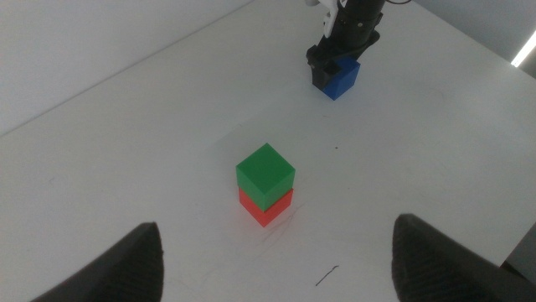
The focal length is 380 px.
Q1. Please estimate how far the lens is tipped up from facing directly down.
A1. 32°.

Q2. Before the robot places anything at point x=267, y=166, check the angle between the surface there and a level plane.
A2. 15°.

